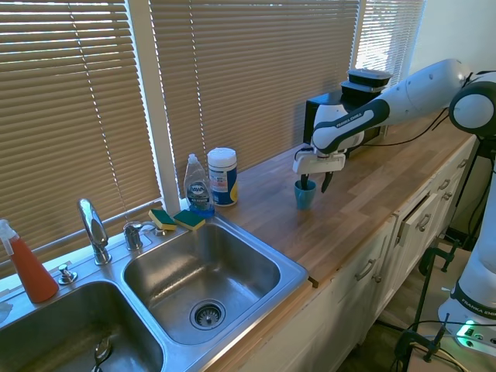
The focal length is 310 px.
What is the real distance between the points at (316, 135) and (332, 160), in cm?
22.1
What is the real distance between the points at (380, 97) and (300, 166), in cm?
36.8
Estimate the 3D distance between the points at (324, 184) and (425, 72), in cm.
55.1
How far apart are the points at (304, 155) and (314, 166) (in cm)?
6.3
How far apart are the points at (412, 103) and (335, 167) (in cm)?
42.0
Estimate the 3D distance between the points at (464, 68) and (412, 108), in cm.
12.8
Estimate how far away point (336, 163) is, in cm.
114.2
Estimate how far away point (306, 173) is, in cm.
113.1
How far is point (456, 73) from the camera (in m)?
0.680
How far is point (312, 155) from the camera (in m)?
1.091
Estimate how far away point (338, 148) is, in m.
0.944
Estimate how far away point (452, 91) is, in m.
0.696
